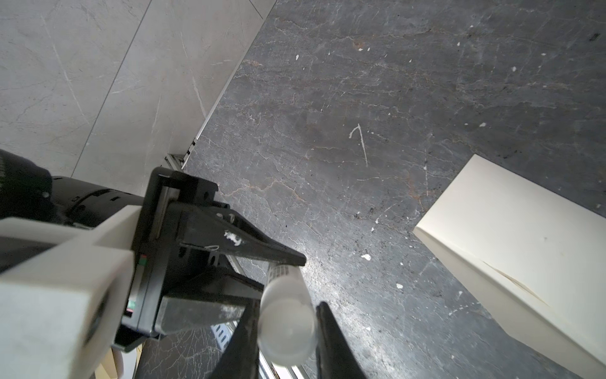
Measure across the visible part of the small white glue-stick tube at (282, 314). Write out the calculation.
True size ≈ 2.1 cm
Opposite edges: (260, 314), (315, 316)
Size in pixels = √((315 − 260)² + (316 − 314)²) = 55 px
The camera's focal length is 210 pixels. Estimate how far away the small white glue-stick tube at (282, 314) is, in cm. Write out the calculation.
Depth = focal length × true size / size in pixels = 210 × 2.1 / 55 = 8.0 cm
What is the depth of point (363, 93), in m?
0.351
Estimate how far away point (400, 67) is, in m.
0.327
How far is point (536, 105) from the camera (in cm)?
24.4
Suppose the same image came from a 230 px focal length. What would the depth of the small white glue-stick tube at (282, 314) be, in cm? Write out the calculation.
Depth = focal length × true size / size in pixels = 230 × 2.1 / 55 = 8.8 cm
